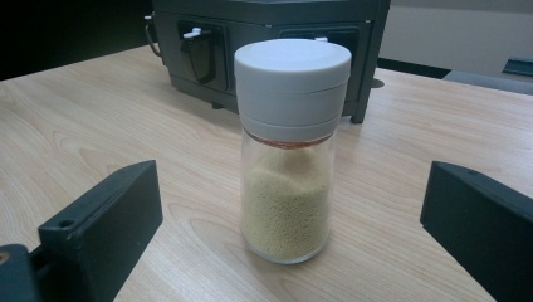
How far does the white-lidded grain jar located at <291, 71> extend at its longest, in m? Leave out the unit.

0.159

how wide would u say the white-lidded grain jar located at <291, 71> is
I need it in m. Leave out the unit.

0.060

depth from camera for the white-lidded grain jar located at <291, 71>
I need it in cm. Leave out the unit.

13.3

